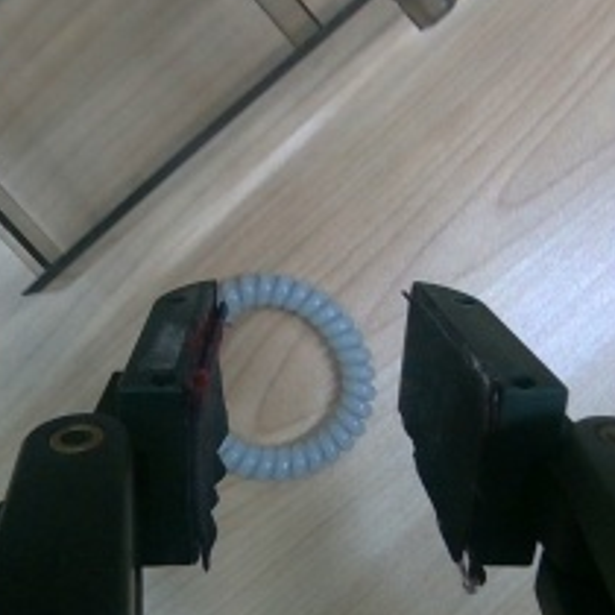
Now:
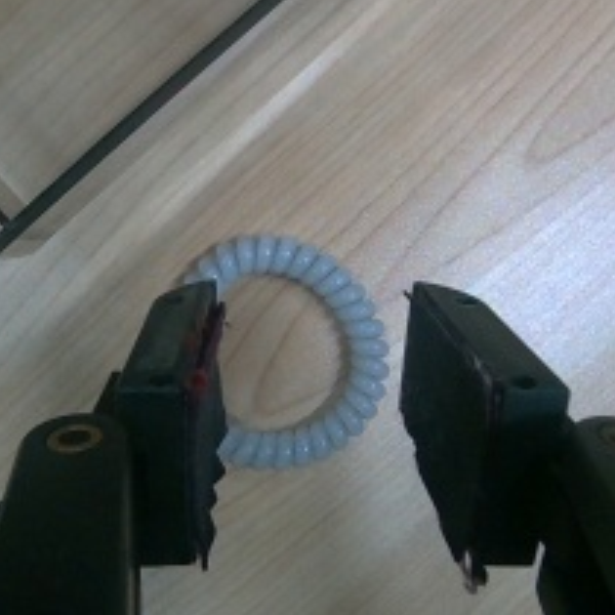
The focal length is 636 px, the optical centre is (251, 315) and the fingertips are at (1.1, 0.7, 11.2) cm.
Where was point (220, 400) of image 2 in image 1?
[224, 416]
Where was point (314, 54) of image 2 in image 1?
[309, 114]
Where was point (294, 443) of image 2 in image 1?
[291, 457]
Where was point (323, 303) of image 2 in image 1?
[317, 332]
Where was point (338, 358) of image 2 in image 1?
[330, 382]
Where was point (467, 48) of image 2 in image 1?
[443, 108]
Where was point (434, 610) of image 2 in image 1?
[420, 611]
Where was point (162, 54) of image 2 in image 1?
[176, 116]
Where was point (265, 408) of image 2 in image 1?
[265, 426]
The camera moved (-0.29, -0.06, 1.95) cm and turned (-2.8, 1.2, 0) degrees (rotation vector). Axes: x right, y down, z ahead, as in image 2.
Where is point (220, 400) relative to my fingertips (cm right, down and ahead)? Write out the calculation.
In image 1: (224, 416)
Lens distortion: small
Without the rotation = (224, 416) rotated by (2.8, -1.2, 0) degrees = (211, 384)
Shift in y = 384 - 400 = -16 px
Pixels from centre = 384 - 315 = 69 px
Depth = (focal length * move down - pixels from centre * move ahead) / shift = (636 * (-0.06) - 69 * 1.95) / (-16) = (-38.16 - 134.55) / (-16) = -172.71 / (-16) = 10.8 cm
Right of the camera = (x - centre x) * depth / focal length = (220 - 251) * 10.8 / 636 = -0.5 cm
Down from the camera = (y - centre y) * depth / focal length = (400 - 315) * 10.8 / 636 = 1.4 cm
From the fingertips = (right, down, depth) - fingertips = (-0.5, 1.4, 10.8) - (1.1, 0.7, 11.2) = (-1.6, 0.7, -0.4) cm
Between the fingers? yes
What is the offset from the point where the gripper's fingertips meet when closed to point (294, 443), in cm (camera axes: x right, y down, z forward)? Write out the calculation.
In image 1: (291, 457)
Lens distortion: small
Without the rotation = (291, 457) rotated by (2.8, -1.2, 0) degrees = (277, 425)
Shift in y = 425 - 443 = -18 px
Pixels from centre = 425 - 315 = 110 px
Depth = (focal length * move down - pixels from centre * move ahead) / shift = (636 * (-0.06) - 110 * 1.95) / (-18) = (-38.16 - 214.5) / (-18) = -252.66 / (-18) = 14.0 cm
Right of the camera = (x - centre x) * depth / focal length = (294 - 251) * 14.0 / 636 = 0.9 cm
Down from the camera = (y - centre y) * depth / focal length = (443 - 315) * 14.0 / 636 = 2.8 cm
From the fingertips = (right, down, depth) - fingertips = (0.9, 2.8, 14.0) - (1.1, 0.7, 11.2) = (-0.2, 2.1, 2.8) cm
Between the fingers? no
